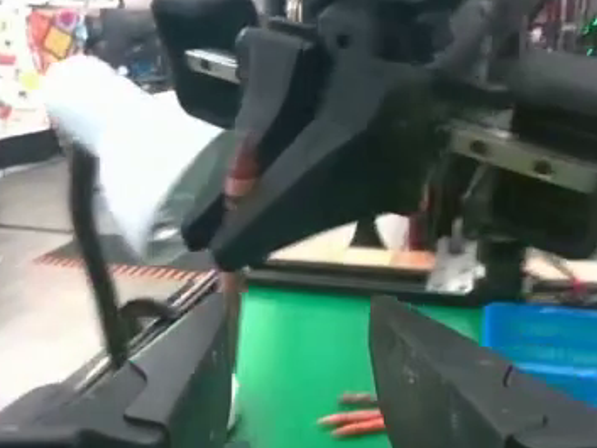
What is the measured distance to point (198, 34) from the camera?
0.728 ft

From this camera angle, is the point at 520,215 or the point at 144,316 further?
the point at 144,316

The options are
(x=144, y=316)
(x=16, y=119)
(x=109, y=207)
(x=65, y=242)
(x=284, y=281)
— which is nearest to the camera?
(x=109, y=207)

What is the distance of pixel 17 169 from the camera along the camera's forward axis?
5364mm

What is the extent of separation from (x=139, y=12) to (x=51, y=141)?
221.8cm

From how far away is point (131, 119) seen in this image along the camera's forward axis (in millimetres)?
353

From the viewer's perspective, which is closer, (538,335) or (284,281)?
(538,335)

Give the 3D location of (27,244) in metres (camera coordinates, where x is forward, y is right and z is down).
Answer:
(3.650, -1.878, 0.141)

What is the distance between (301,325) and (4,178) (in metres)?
5.464

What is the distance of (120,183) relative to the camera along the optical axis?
341mm

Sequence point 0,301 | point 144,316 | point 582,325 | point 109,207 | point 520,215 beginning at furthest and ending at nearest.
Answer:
point 0,301 → point 144,316 → point 582,325 → point 109,207 → point 520,215

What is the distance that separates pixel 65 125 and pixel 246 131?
0.837 ft

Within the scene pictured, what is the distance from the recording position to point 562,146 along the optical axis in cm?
17.0

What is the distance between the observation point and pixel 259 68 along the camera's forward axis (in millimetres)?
189

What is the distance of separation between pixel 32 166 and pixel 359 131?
20.113 ft

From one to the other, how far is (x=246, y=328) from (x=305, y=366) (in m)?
0.110

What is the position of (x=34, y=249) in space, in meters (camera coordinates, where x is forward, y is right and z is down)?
(3.535, -1.771, 0.171)

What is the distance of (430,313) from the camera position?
0.666m

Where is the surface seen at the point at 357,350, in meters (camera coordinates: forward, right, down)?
(0.599, 0.062, 0.137)

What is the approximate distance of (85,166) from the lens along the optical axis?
408 millimetres

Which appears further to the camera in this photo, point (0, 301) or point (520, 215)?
point (0, 301)

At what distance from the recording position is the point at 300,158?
168 mm

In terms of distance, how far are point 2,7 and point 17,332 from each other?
150.16 inches
